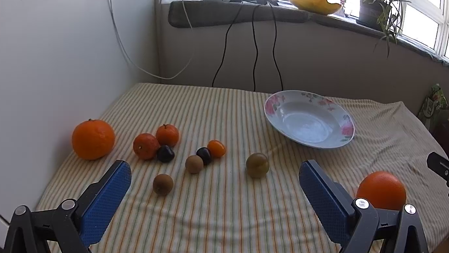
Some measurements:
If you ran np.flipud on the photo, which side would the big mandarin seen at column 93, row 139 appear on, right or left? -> left
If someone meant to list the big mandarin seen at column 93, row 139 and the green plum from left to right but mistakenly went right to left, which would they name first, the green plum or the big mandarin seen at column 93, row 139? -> the green plum
